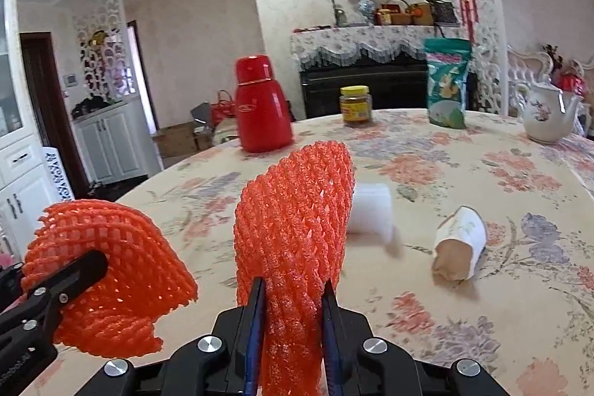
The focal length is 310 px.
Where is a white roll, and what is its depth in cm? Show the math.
Location: (372, 204)
Opposite edges: (369, 233), (378, 183)
Apparent span = √((378 - 369)² + (233 - 183)²) = 51 px
Actual span ≈ 6.0 cm
Distance from the camera = focal length × actual span / apparent span = 310 × 6.0 / 51 = 36.5 cm
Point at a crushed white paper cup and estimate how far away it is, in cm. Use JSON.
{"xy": [460, 242], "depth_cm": 24.2}
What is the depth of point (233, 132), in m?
2.823
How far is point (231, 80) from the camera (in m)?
3.811
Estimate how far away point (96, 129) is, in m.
2.810
